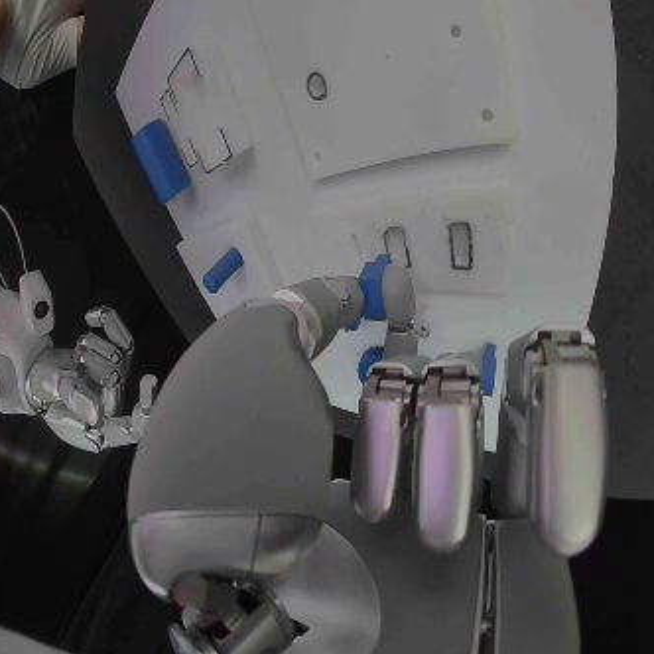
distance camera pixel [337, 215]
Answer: 15.8 centimetres.
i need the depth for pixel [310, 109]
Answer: 12.5 centimetres.
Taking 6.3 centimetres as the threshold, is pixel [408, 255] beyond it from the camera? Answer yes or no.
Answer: Yes.
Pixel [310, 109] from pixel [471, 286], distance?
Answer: 11.8 centimetres.
